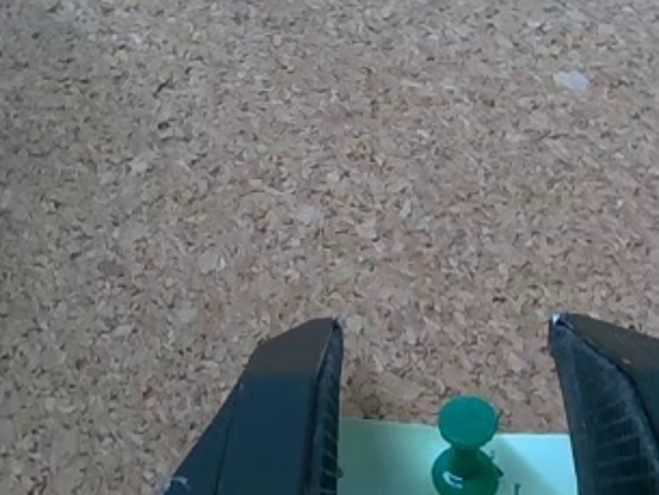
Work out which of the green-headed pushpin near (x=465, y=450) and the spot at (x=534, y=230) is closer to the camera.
The green-headed pushpin near (x=465, y=450)
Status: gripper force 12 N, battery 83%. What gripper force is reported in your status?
12 N
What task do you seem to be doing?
I seem to be either pinning a note to a corkboard or removing its pin.
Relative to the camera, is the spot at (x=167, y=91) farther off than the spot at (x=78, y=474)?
Yes
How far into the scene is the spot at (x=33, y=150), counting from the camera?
14.3 cm
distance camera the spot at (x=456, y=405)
9.5 cm
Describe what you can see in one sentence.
Two dark gripper fingers are positioned on either side of a green pushpin stuck through a pale green piece of paper on a speckled brown corkboard.
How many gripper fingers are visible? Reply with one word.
Two
